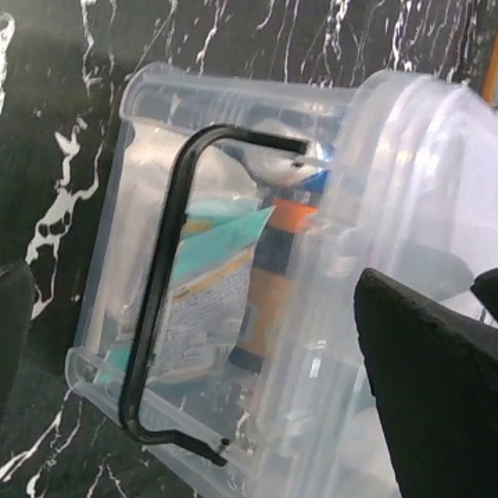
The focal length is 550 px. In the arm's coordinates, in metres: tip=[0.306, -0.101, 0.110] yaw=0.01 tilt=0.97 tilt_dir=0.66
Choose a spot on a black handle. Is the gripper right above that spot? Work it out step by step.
Black handle: at (171, 225)
Where the gripper would land: (9, 203)
Gap right in the picture ≈ 0.012 m
Gap up in the picture ≈ 0.007 m (measured parallel to the ground, though from here the point appears below the landing spot)
Picture right, in the arm's axes = (cos(yaw), sin(yaw)) = (cos(0.01), sin(0.01)) = (1.000, 0.010)
Picture up, in the arm's axes = (-sin(yaw), cos(yaw)) = (-0.010, 1.000)
Move = gap right × picture right + gap up × picture up = 0.012 × (1.000, 0.010) + 0.007 × (-0.010, 1.000) = (0.012, 0.007) m
New position = tip + move = (0.306, -0.101) + (0.012, 0.007) = (0.318, -0.094) m
Length of the move = √(0.012² + 0.007²) = 0.014 m
Lined up (within 0.02 m)? 0.014 < 0.02, so yes
